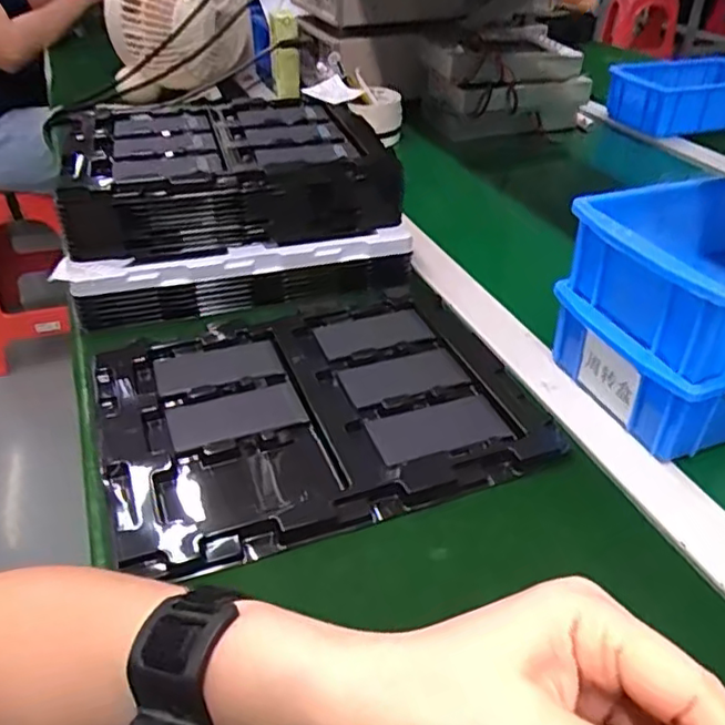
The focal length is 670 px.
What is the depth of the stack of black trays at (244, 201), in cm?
61.1
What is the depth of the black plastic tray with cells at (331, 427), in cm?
46.4
